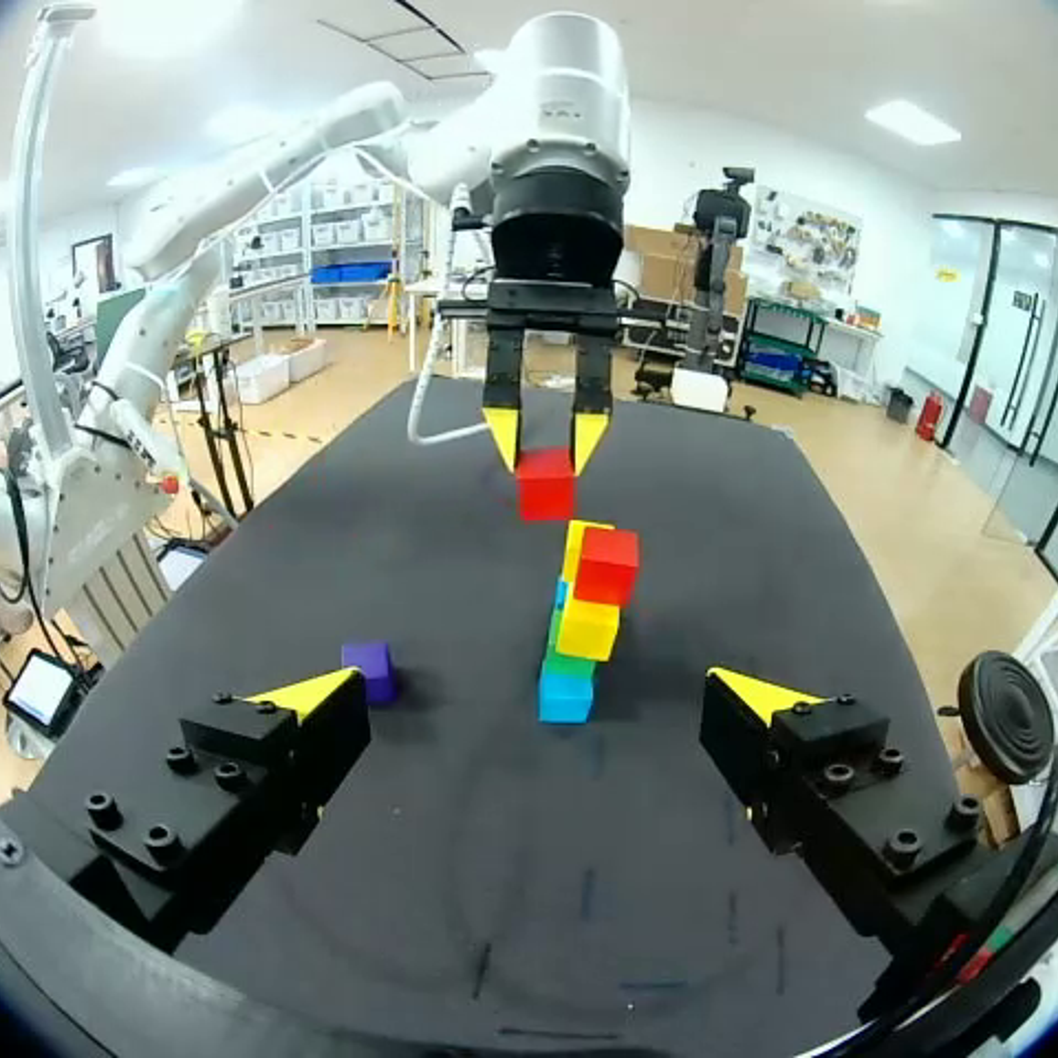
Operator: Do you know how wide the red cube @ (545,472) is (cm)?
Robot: 3.0 centimeters.
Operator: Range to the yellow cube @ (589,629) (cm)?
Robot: 24.4 centimeters.
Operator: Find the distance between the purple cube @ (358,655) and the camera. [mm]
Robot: 271 millimeters.
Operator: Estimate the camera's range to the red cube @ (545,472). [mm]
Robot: 253 millimeters.
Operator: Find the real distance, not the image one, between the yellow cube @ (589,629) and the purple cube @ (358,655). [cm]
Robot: 15.0 centimeters.
